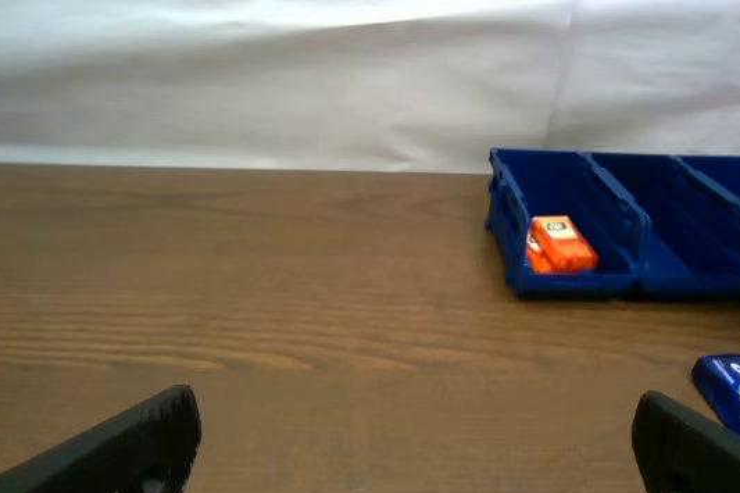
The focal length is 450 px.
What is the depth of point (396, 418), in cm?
28.5
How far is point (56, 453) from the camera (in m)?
0.069
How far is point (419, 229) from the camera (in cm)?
48.9
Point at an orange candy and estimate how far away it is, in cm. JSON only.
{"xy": [560, 243], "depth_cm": 38.3}
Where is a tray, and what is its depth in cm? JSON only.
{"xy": [639, 236], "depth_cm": 35.9}
